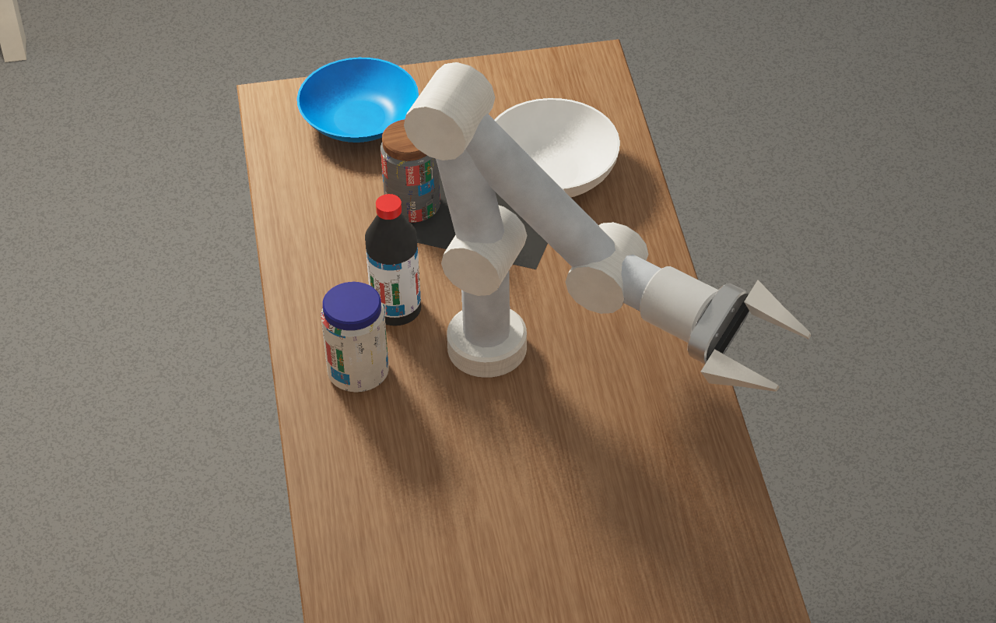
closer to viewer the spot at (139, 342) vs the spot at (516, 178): the spot at (516, 178)
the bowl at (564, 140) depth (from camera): 2.76 metres
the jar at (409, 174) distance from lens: 2.60 metres
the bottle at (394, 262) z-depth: 2.46 metres
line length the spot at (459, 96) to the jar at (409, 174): 0.39 metres
